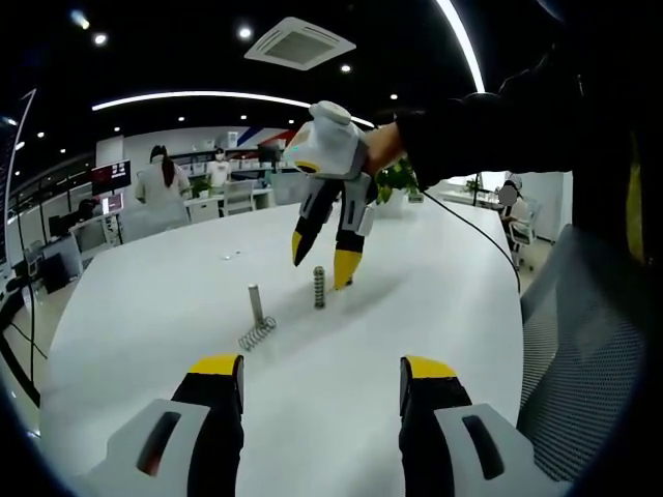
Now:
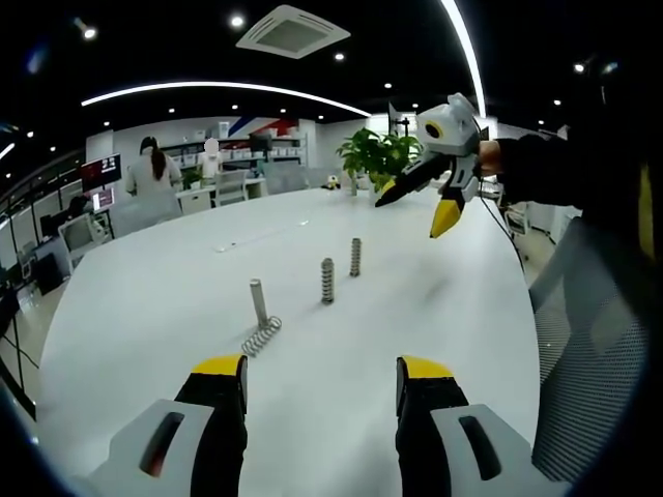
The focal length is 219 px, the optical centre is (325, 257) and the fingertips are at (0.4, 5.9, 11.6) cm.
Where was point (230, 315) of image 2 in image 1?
[230, 317]
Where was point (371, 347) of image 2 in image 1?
[367, 350]
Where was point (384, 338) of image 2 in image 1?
[379, 341]
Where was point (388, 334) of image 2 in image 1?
[383, 337]
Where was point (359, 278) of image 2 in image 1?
[353, 285]
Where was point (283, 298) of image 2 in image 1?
[280, 302]
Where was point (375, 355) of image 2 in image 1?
[371, 359]
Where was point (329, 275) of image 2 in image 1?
[321, 282]
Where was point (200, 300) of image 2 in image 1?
[204, 302]
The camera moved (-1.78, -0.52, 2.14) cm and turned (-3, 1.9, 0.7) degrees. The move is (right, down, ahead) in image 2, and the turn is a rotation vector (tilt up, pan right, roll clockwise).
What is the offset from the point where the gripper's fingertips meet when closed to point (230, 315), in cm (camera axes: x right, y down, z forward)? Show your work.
Same point in image 1: (230, 317)
Lens distortion: too large to triangulate
Depth ≈ 24.5 cm
Right of the camera ≈ -11.7 cm
Down from the camera ≈ 7.1 cm
Offset = (right, down, depth) - fingertips = (-11.7, 7.1, 24.5) - (0.4, 5.9, 11.6) = (-12.1, 1.2, 12.9) cm
Between the fingers? no
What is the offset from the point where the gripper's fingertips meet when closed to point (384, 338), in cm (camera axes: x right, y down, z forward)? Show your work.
Same point in image 1: (379, 341)
Lens distortion: too large to triangulate
Depth ≈ 21.0 cm
Right of the camera ≈ 6.1 cm
Down from the camera ≈ 8.3 cm
Offset = (right, down, depth) - fingertips = (6.1, 8.3, 21.0) - (0.4, 5.9, 11.6) = (5.7, 2.4, 9.4) cm
Between the fingers? no
